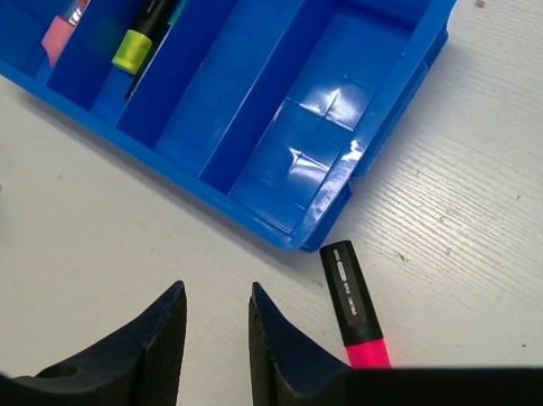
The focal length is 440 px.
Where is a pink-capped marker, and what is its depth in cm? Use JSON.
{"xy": [363, 338], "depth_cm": 29.9}
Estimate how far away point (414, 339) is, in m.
0.303
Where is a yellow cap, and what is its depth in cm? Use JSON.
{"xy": [131, 53], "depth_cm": 37.9}
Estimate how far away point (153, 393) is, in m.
0.089
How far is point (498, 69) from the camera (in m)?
0.301
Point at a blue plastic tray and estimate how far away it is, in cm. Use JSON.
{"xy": [283, 75], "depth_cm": 32.6}
